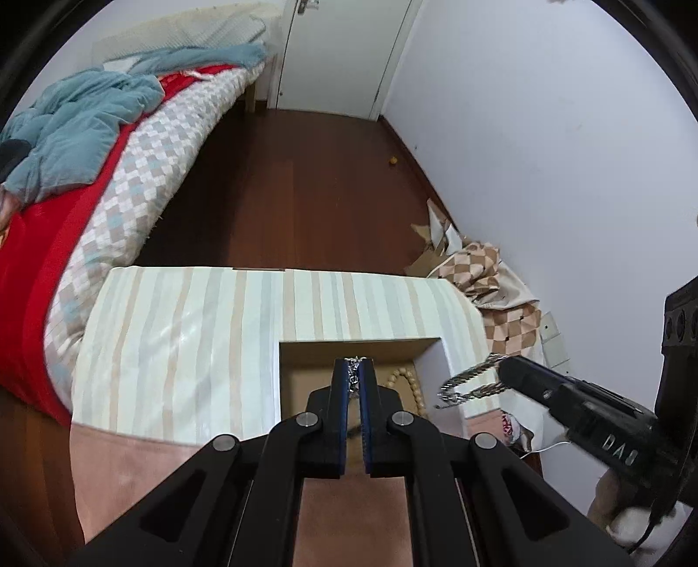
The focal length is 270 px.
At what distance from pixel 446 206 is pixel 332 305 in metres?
1.140

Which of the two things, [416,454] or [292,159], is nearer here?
[416,454]

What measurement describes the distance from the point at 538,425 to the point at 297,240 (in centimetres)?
103.8

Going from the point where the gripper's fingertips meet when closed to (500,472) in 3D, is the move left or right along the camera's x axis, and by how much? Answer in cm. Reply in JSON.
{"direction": "right", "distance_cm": 4.2}

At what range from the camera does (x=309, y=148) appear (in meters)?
1.415

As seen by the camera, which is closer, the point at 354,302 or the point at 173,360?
the point at 173,360

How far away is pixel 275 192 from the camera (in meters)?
1.117

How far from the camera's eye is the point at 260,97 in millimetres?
1595

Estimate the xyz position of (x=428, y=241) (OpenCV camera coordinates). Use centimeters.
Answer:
(26.3, -18.5, 87.0)

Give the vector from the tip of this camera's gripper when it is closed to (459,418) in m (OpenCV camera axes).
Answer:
(0.110, 0.089, 0.106)

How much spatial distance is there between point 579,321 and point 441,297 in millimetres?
577

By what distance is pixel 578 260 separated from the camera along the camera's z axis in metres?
0.582

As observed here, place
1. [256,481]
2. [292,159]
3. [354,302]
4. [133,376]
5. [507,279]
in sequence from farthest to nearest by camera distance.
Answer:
[292,159] → [507,279] → [354,302] → [133,376] → [256,481]

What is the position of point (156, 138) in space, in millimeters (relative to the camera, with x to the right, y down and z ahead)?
(-471, -381, 434)

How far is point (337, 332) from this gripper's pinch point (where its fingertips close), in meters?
0.203

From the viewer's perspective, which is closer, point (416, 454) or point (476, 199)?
point (416, 454)

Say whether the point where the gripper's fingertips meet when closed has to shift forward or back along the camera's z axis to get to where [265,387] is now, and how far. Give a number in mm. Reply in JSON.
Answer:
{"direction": "forward", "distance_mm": 141}

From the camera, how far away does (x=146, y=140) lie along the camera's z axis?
16.31 inches

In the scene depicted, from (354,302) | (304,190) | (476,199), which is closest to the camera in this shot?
(354,302)

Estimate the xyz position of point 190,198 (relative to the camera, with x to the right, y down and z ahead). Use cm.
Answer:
(-71.0, -43.4, 97.6)

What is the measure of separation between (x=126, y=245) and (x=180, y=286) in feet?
0.556

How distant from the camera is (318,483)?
0.229 metres

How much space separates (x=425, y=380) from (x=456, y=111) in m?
1.355

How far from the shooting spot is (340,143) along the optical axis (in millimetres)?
1542

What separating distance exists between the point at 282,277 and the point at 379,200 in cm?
105.3

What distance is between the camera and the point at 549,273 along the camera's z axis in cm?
69.8

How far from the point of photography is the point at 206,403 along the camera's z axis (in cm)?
24.3
